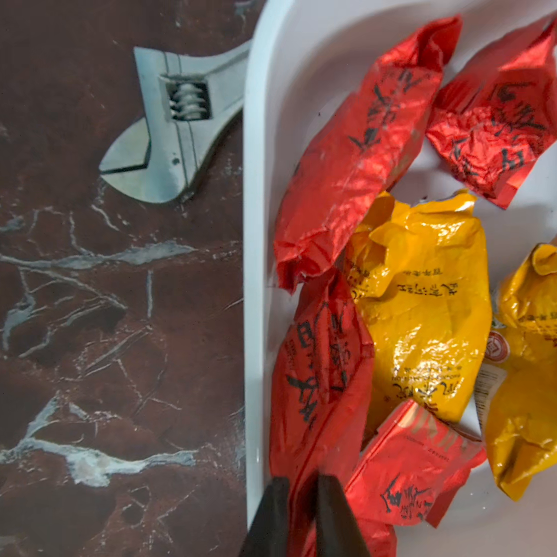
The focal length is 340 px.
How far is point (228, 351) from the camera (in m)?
0.171
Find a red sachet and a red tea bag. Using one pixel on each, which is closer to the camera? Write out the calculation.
Red sachet: at (500, 107), depth ≈ 13.0 cm
Red tea bag: at (324, 361), depth ≈ 10.6 cm
Compare the depths: 10.6 < 13.0
Closer to the camera: red tea bag
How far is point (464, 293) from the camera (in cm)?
13.8
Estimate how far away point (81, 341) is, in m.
0.165
